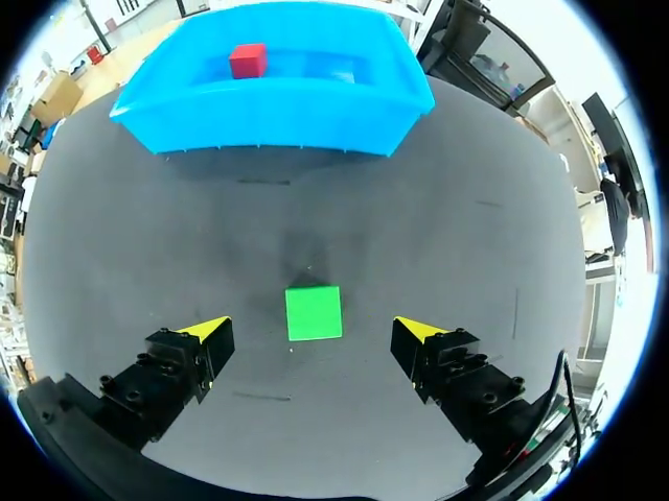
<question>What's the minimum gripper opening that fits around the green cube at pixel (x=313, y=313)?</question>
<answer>1.2 inches.</answer>
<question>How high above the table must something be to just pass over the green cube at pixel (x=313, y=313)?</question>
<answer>1.2 inches.</answer>
